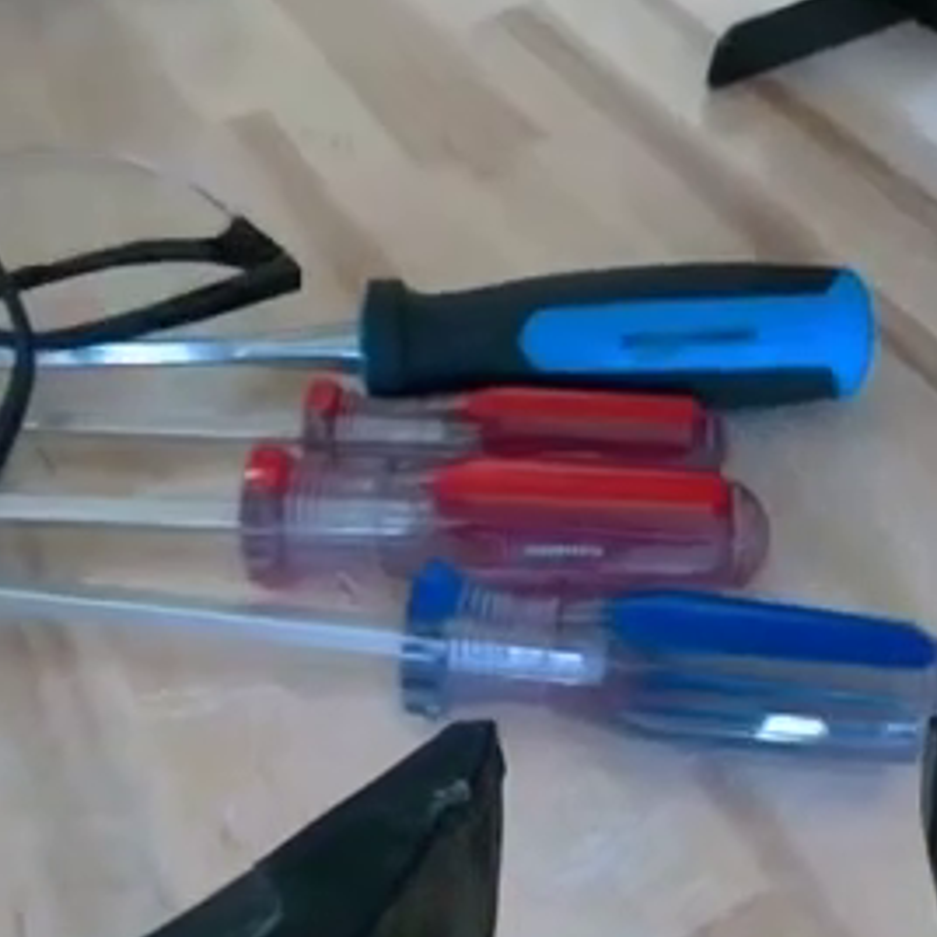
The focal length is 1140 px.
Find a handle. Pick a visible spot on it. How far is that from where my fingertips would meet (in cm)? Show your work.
Where the fingertips would meet: at (713, 777), depth: about 10.9 cm
Handle: at (742, 333), depth: about 26.1 cm
Forward = object depth - fingertip depth = 26.1 - 10.9 = 15.2 cm
Right of the fingertips: about 2.2 cm
Down from the fingertips: about -7.6 cm
Total distance = sqrt(forward^2 + right^2 + down^2) = sqrt(15.2^2 + 2.2^2 + (-7.6)^2) = 17.1 cm
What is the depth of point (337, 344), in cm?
27.4
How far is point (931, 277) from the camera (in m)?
0.325
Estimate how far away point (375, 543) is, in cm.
23.3
